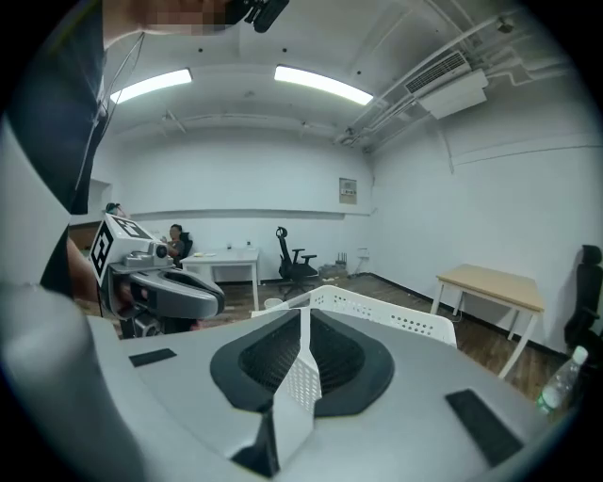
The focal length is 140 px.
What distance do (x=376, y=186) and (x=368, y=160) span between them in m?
0.709

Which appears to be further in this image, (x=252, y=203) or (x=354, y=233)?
(x=354, y=233)

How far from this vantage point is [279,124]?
7.400ft

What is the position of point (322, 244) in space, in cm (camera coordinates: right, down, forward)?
(42.0, 7.8, 293.9)

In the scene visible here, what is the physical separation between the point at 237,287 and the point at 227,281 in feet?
0.912

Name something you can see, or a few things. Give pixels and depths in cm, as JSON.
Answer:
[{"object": "basket", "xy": [397, 316], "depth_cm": 28.8}]

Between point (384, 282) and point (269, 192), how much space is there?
300.0cm

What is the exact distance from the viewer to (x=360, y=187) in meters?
2.988

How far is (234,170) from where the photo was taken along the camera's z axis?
2296 mm

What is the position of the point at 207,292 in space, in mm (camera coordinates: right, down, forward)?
(-95, 52, 123)

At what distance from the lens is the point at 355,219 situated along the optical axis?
3.069 metres

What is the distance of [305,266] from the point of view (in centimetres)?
229.0

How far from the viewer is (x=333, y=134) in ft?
8.351

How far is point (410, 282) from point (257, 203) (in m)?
3.181

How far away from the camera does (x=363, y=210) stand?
10.051ft

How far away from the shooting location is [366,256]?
10.660 ft

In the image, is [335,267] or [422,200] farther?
[335,267]

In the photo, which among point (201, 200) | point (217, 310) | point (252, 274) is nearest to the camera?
point (217, 310)
